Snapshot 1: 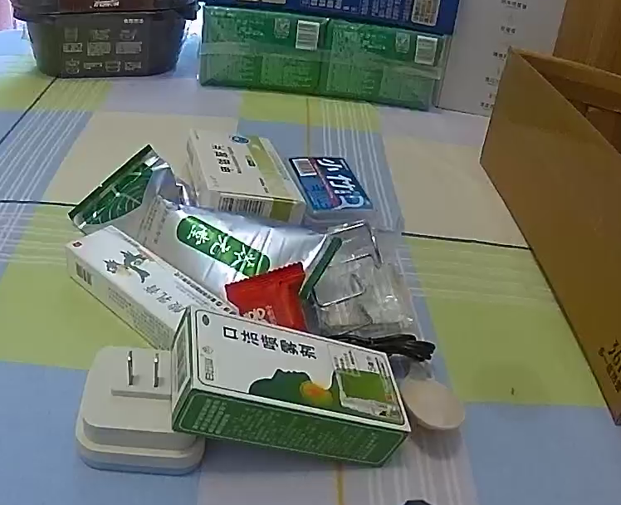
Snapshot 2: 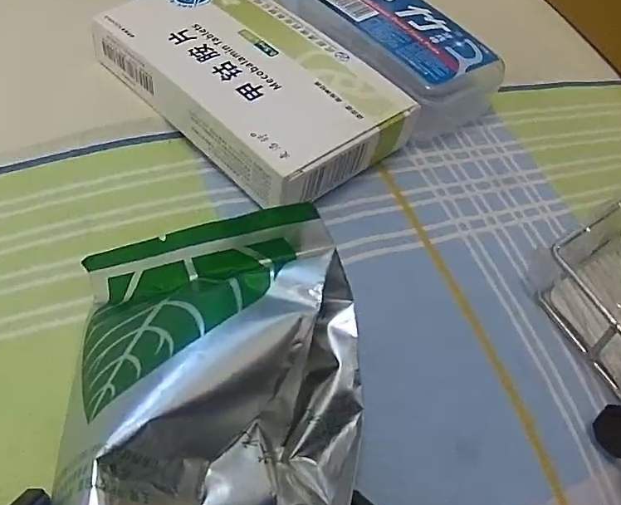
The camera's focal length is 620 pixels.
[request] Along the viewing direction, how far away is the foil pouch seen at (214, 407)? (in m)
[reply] 0.127 m.
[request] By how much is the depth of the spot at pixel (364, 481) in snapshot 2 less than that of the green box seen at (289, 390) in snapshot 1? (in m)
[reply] 0.112 m.
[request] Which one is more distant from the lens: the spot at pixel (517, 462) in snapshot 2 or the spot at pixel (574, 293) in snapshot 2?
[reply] The spot at pixel (574, 293) in snapshot 2.
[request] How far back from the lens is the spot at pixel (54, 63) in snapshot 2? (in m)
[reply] 0.257 m.
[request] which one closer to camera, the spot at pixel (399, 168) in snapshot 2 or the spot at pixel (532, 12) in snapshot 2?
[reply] The spot at pixel (399, 168) in snapshot 2.
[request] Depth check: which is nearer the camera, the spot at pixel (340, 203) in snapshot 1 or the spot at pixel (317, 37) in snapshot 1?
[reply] The spot at pixel (340, 203) in snapshot 1.
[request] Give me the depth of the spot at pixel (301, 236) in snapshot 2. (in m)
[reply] 0.155 m.
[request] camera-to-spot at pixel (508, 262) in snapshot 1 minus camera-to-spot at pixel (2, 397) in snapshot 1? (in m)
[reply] 0.190 m.
